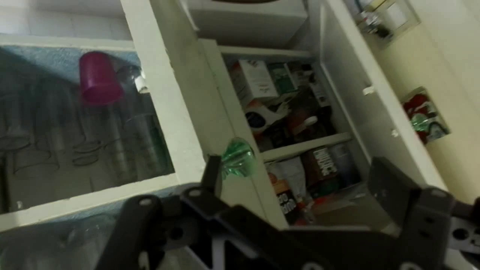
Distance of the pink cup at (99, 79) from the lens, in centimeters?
The pink cup at (99, 79) sits about 51.5 cm away.
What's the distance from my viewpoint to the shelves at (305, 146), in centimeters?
Maybe 76.4 cm.
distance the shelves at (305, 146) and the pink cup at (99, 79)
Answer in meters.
They're about 0.526 m apart.
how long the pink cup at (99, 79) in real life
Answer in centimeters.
10.6 cm.
